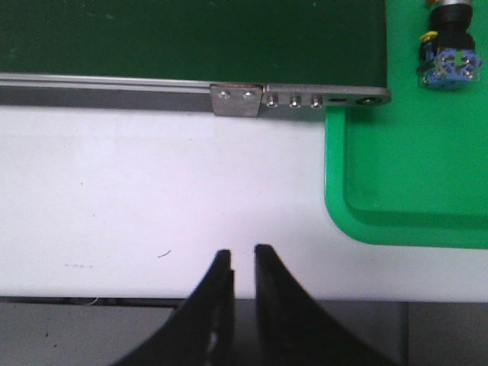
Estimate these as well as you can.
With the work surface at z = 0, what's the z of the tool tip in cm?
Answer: 16.9 cm
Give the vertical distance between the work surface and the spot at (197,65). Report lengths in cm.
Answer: 6.8 cm
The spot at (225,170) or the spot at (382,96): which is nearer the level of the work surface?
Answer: the spot at (225,170)
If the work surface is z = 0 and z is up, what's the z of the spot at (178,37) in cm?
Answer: 6.9 cm
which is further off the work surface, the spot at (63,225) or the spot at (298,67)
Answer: the spot at (298,67)
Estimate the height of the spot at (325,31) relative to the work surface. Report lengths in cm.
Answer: 6.8 cm
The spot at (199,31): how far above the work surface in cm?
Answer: 6.9 cm
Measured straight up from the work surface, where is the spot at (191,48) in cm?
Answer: 6.8 cm
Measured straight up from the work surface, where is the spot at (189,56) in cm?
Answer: 6.8 cm
